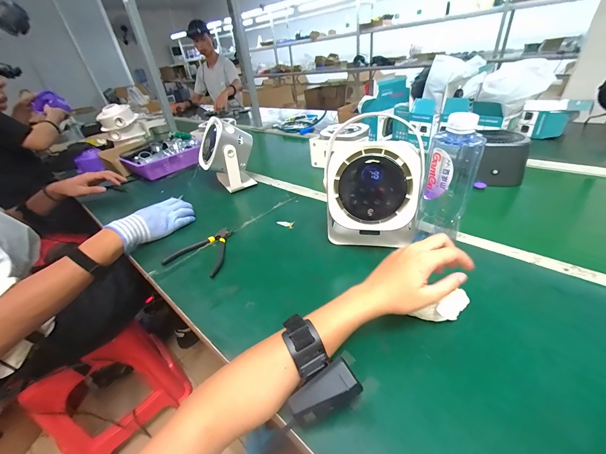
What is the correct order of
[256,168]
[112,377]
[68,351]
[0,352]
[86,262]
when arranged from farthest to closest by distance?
[256,168] → [112,377] → [68,351] → [86,262] → [0,352]

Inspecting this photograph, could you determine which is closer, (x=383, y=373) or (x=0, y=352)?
(x=383, y=373)

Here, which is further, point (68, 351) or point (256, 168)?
point (256, 168)

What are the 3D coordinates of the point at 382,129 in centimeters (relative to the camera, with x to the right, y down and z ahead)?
(29.7, -36.2, 98.2)

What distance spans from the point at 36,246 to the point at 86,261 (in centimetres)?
20.2

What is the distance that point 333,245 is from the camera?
512 millimetres

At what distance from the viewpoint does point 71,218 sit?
2.796 ft

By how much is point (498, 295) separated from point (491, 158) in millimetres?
392

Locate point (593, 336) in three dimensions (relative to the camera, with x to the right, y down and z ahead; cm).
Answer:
(35.4, 13.3, 32.2)

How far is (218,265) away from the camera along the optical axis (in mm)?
489

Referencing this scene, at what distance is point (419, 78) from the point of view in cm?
85.2

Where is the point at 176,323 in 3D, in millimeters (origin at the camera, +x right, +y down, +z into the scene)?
(-572, 435, 1190)

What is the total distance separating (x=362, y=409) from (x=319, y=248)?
283 mm

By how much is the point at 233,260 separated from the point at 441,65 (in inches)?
32.98

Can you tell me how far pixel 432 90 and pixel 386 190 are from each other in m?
0.603

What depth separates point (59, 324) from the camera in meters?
0.617

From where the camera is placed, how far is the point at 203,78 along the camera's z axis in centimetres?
223.8

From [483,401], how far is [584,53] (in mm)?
2785

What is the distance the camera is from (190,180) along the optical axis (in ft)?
3.101

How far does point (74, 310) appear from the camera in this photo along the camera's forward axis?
62.2 centimetres

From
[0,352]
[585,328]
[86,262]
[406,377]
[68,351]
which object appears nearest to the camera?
[406,377]

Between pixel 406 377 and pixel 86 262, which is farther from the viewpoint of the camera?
pixel 86 262

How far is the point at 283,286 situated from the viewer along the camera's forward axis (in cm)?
44.1
